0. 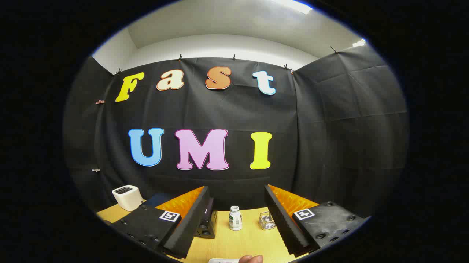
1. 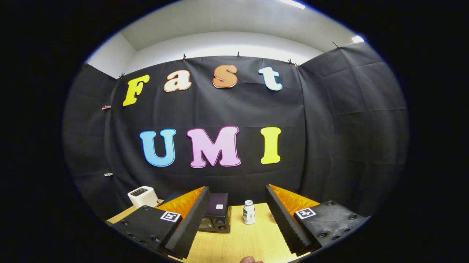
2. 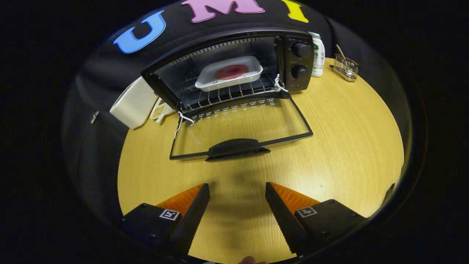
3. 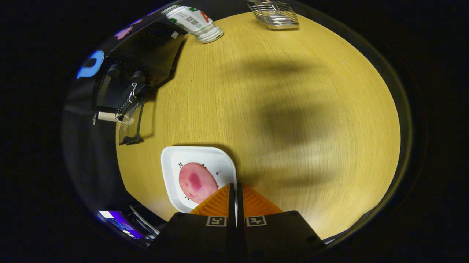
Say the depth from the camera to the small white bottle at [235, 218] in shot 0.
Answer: Maybe 401 mm.
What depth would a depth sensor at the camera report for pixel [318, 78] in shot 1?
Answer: Pixel [318, 78] in shot 1 sits about 770 mm away.
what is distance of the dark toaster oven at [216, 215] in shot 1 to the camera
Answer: 377 mm.
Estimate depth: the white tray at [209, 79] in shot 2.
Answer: 241 mm from the camera.
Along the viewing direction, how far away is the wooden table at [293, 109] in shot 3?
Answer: It's about 133 mm away.
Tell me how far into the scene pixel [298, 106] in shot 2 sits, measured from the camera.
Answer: I'd estimate 250 mm.
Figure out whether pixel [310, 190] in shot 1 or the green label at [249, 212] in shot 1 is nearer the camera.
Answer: Looks like the green label at [249, 212] in shot 1.
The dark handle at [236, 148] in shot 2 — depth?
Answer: Its depth is about 201 mm.
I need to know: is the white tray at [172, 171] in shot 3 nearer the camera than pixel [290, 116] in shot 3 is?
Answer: No.
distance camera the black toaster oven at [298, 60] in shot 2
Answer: Approximately 162 mm.
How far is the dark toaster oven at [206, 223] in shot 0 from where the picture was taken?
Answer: Around 318 mm.
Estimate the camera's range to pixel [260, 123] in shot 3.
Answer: Roughly 148 mm from the viewpoint.
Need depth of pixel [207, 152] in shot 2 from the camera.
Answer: 214 mm.
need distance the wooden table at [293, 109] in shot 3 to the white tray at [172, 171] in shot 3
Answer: Approximately 230 mm.
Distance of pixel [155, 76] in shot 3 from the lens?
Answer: Maybe 181 mm.
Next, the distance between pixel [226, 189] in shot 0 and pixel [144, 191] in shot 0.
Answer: ~676 mm
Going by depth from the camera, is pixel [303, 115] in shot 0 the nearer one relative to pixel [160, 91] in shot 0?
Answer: No.
